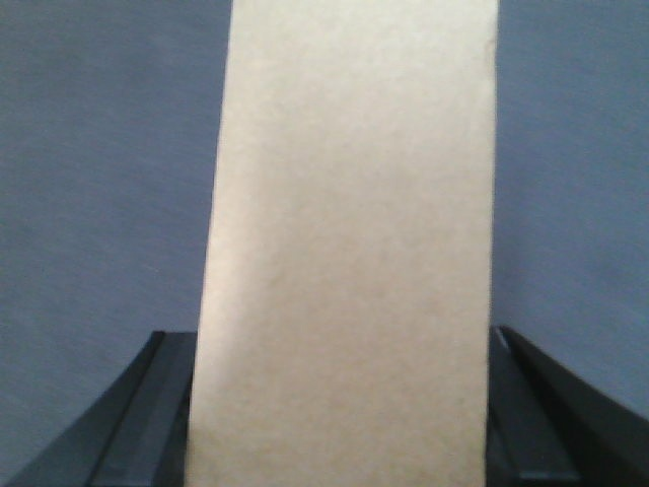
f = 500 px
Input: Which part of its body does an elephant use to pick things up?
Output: Its trunk
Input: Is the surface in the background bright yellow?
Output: No, the background surface is a dark greyish blue.
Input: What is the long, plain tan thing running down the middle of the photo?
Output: A tan, cardboard-like block or box
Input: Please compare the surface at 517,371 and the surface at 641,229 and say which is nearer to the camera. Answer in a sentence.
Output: Depth-wise, of the surface at 517,371 and the surface at 641,229, the nearer is the surface at 517,371.
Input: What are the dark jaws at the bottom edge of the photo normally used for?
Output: They are normally used for gripping and holding objects.
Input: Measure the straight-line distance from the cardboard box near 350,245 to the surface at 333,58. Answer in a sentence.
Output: The direct distance between the cardboard box near 350,245 and the surface at 333,58 works out to 0.032 m.
